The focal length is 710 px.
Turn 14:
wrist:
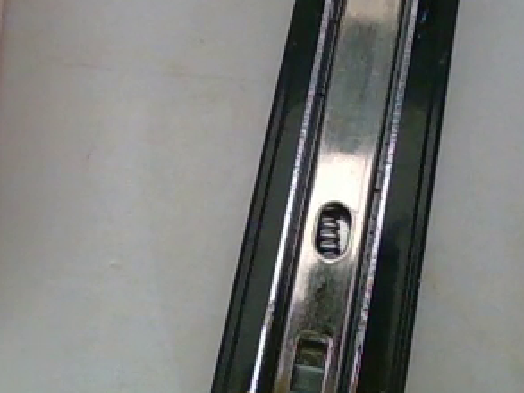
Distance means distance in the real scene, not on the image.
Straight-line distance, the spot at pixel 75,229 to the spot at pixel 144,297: 2.1 cm.
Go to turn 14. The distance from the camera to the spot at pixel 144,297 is 14.6 cm.
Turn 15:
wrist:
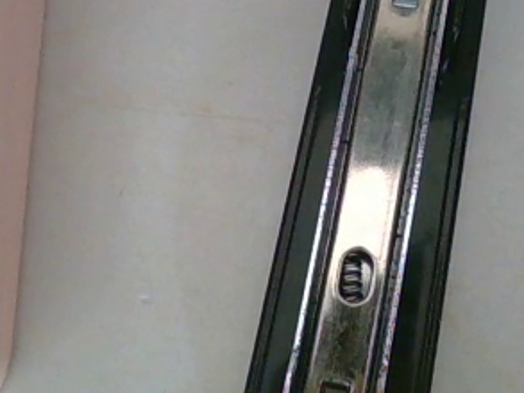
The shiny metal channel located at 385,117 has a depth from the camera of 12.3 cm.
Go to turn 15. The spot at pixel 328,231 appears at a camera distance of 12.2 cm.
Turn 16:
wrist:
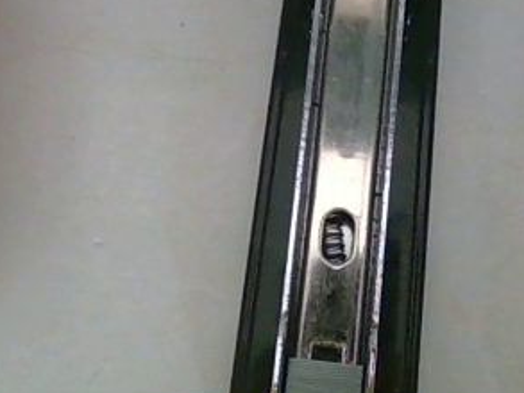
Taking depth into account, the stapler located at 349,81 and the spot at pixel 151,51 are 5.5 cm apart.
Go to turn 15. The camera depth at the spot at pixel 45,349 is 15.5 cm.
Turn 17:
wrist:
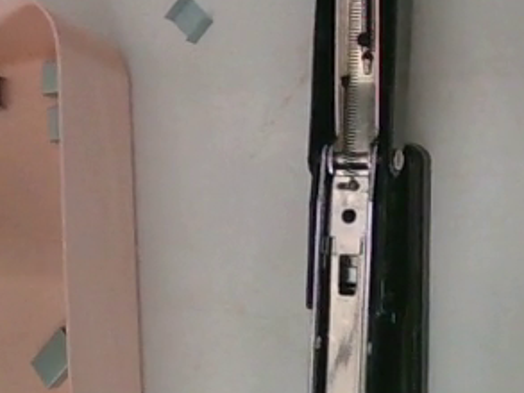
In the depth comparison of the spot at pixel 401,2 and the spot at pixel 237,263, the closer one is the spot at pixel 401,2.
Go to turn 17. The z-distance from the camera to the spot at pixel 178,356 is 24.1 cm.
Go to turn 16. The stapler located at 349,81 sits 12.1 cm from the camera.
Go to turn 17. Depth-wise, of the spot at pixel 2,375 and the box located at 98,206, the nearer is the box located at 98,206.
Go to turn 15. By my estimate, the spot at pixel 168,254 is 15.4 cm from the camera.
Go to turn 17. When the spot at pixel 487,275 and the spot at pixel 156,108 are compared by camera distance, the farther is the spot at pixel 156,108.
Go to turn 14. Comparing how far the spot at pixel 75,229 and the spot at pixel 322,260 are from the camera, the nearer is the spot at pixel 322,260.
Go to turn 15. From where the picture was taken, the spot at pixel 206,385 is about 14.8 cm away.
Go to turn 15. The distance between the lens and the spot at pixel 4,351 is 15.0 cm.
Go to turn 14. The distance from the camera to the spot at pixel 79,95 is 15.5 cm.
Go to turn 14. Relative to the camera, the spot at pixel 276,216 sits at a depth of 13.5 cm.
